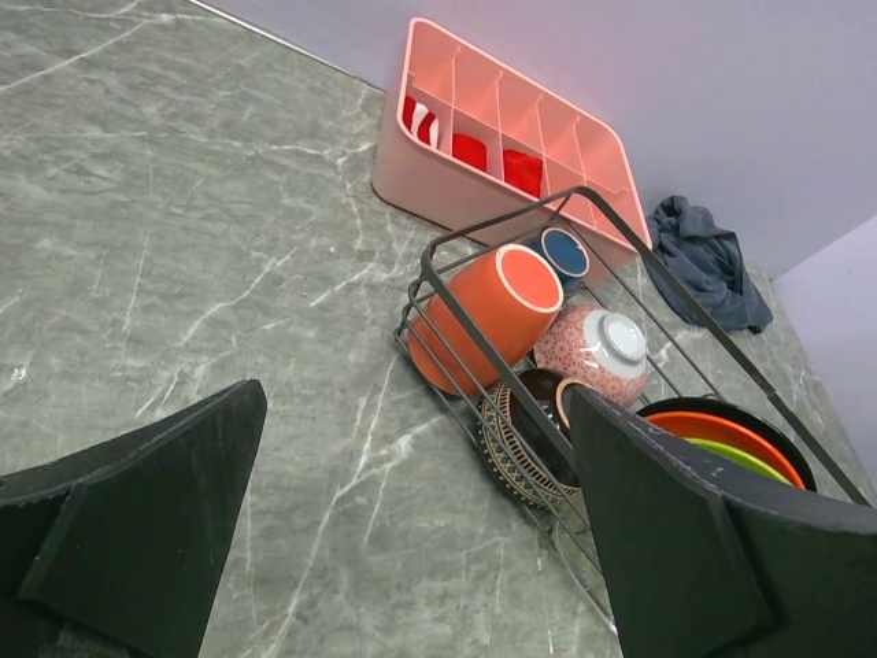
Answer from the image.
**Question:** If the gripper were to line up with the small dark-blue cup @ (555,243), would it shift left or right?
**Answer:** right

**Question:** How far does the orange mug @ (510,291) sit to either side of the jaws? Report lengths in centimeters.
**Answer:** right: 5.1 centimeters

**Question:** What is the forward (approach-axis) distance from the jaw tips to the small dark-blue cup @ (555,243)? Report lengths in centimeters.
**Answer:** 26.3 centimeters

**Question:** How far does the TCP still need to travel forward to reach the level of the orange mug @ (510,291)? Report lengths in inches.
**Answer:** 6.3 inches

